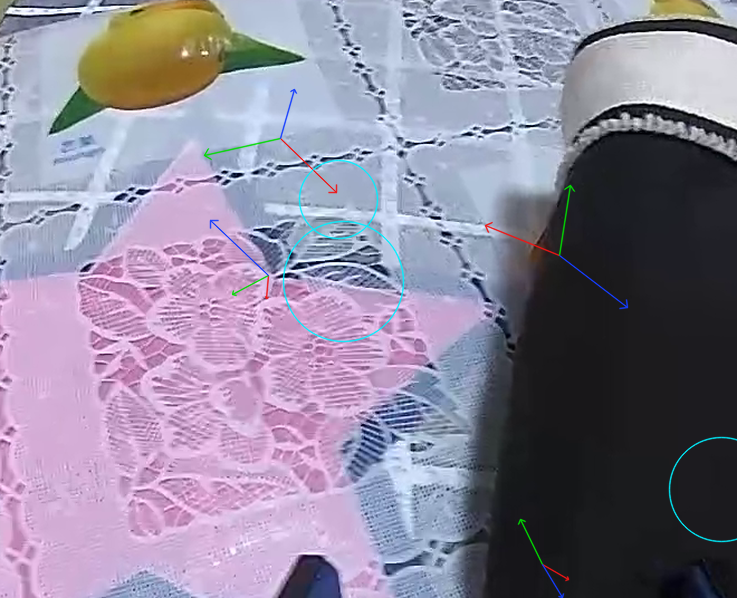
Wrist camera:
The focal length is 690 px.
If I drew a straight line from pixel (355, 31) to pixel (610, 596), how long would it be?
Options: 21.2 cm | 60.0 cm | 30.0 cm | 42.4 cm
21.2 cm
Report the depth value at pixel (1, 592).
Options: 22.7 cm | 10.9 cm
10.9 cm
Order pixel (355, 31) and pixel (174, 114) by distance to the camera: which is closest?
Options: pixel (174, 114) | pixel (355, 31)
pixel (174, 114)
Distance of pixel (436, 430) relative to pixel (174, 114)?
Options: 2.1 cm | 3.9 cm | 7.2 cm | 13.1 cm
13.1 cm
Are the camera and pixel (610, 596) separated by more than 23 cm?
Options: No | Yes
No
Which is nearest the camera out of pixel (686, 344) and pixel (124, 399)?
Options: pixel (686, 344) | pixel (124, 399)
pixel (686, 344)
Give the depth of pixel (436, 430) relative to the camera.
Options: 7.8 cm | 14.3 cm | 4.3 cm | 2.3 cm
14.3 cm
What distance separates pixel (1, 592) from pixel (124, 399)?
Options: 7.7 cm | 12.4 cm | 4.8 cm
4.8 cm
